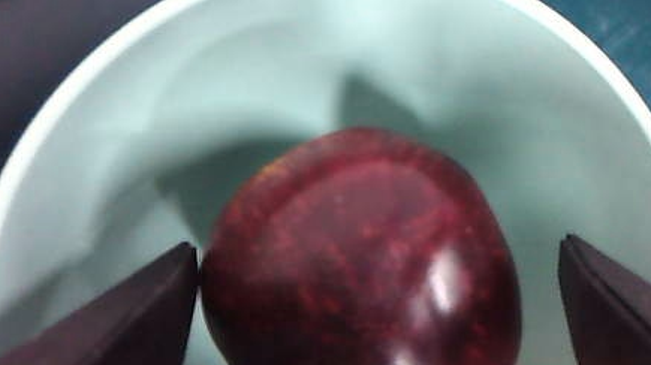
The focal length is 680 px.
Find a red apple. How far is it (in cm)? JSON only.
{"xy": [361, 289], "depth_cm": 10.5}
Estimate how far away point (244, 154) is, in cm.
15.9
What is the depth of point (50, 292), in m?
0.112
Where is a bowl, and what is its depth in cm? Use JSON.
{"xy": [291, 48], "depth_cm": 14.2}
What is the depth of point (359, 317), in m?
0.105
